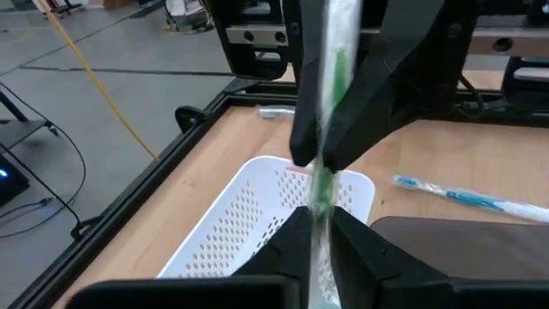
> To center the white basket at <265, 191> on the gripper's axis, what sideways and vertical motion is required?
left: 4.2 cm, down: 9.4 cm
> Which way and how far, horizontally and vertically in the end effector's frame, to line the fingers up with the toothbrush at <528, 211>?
right: 24.8 cm, down: 10.0 cm
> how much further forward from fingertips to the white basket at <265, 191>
22.5 cm
